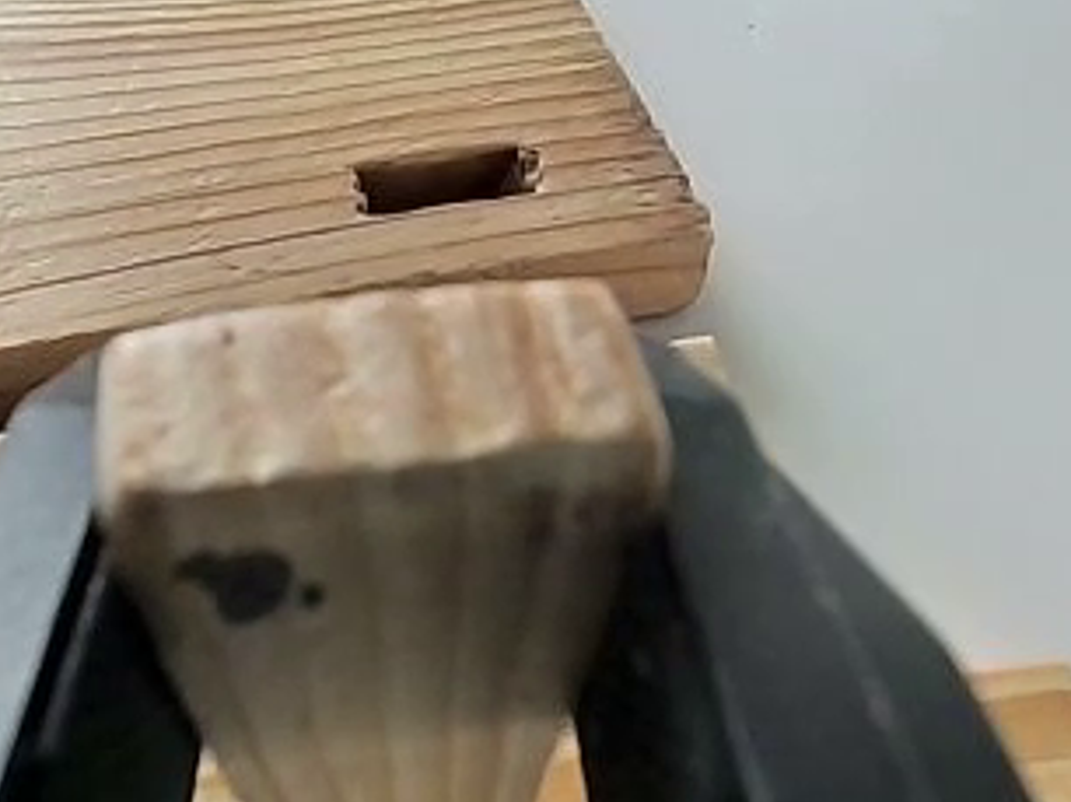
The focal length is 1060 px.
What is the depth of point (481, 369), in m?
0.06
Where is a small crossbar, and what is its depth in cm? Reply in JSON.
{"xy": [369, 534], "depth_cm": 6.3}
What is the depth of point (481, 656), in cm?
7.3
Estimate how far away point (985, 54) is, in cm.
27.0
